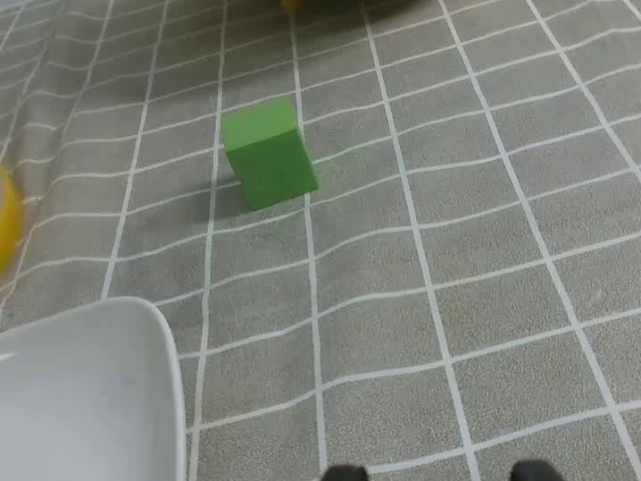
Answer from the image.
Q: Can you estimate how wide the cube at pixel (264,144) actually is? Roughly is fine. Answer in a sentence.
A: The cube at pixel (264,144) is roughly 0.04 metres across.
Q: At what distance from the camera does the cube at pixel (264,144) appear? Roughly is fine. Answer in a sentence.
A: From the viewpoint of this photo, the cube at pixel (264,144) is 0.38 metres away.
